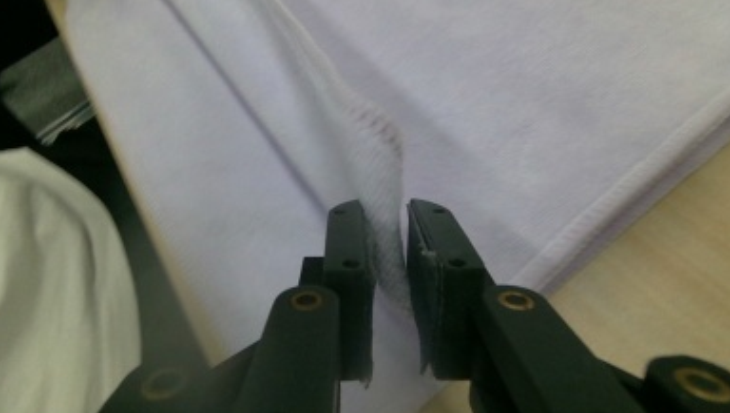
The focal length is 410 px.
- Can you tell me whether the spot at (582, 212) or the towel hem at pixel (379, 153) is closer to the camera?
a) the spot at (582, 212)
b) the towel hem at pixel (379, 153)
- b
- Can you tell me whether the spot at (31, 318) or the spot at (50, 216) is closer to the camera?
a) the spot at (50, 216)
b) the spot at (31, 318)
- b
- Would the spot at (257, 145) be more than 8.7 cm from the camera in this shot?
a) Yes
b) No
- a
